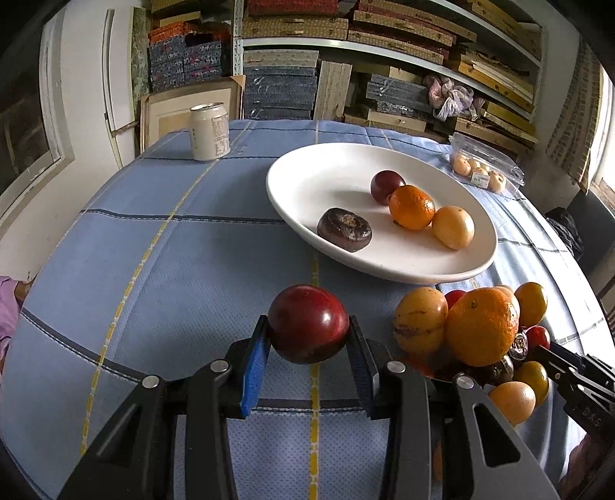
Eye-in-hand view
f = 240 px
### the dark red plum at (308, 324) broader than 20 millimeters
Yep.

### Pick the farther one: the can at (210, 132) or the blue checked cloth at (185, 269). Answer in a sentence.
The can sits farther back.

### Report the depth value at the dark red plum at (308, 324). I need it in mm. No need to be exact. Answer in a sentence.
It's about 98 millimeters away.

